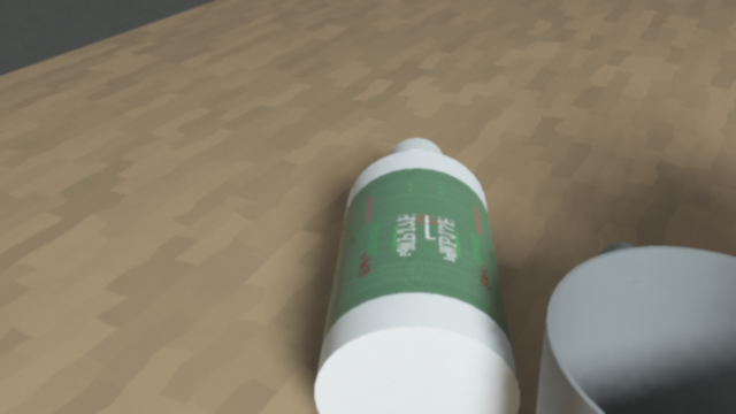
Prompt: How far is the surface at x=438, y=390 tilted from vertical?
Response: 0 degrees

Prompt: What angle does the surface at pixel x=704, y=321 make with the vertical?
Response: 3 degrees

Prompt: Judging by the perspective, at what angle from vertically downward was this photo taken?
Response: 57 degrees

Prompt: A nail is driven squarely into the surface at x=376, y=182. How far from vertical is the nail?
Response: 31 degrees

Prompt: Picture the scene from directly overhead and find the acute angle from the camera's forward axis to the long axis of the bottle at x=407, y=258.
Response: 5 degrees

